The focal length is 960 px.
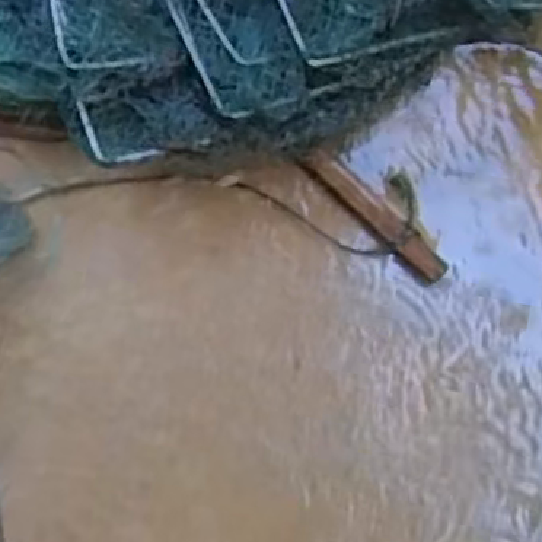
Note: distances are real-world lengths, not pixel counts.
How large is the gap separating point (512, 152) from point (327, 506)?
0.318 m

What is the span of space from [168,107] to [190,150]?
0.119ft

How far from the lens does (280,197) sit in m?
0.767

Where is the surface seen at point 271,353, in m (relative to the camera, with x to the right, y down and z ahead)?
(0.001, 0.063, 0.756)

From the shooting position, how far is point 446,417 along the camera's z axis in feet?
2.461

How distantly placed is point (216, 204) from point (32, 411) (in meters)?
0.210

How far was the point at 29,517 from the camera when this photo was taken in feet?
2.380

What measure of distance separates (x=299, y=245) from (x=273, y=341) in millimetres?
78

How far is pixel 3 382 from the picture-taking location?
28.98 inches

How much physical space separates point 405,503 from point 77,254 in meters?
0.314

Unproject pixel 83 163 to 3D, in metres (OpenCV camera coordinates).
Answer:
(-0.152, -0.087, 0.771)

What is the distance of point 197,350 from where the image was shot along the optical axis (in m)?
0.752

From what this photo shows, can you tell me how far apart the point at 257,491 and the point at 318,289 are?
159 mm

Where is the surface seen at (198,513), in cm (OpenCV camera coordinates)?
(-5.4, 17.8, 73.9)

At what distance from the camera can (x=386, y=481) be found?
0.741 meters

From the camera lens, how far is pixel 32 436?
2.415ft

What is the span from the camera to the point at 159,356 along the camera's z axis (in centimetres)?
75.0

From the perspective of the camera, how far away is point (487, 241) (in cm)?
76.9
